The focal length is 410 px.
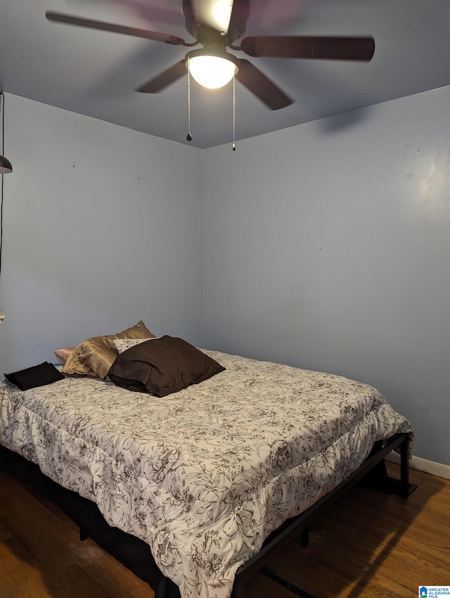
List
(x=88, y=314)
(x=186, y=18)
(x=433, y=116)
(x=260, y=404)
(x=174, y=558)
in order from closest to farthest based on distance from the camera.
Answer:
1. (x=174, y=558)
2. (x=186, y=18)
3. (x=260, y=404)
4. (x=433, y=116)
5. (x=88, y=314)

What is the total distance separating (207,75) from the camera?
1.80m

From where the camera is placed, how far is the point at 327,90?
107 inches

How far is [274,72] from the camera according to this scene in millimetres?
2439

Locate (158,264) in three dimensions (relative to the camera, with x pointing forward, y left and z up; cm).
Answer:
(379, 61, 32)

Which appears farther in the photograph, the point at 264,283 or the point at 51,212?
the point at 264,283

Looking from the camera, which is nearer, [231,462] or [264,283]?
[231,462]

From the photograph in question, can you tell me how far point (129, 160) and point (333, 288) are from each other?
2013 millimetres

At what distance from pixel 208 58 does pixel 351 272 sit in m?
1.92

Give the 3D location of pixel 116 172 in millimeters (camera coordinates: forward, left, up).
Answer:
(3447, 903, 1050)

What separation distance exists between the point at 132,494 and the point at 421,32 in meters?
2.51

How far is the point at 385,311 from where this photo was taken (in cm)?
298

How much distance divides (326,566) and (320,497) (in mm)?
342

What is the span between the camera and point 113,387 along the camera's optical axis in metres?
2.52

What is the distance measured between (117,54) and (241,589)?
99.5 inches

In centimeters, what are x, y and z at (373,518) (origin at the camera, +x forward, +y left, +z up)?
(232, -83, -123)

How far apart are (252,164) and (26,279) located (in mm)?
2129

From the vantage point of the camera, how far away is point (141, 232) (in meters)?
3.65

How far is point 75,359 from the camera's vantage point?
2752mm

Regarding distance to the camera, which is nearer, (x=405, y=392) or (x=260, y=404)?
(x=260, y=404)

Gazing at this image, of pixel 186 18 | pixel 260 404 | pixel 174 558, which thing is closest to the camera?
pixel 174 558

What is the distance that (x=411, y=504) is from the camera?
246cm

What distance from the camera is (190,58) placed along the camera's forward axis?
1.76 metres
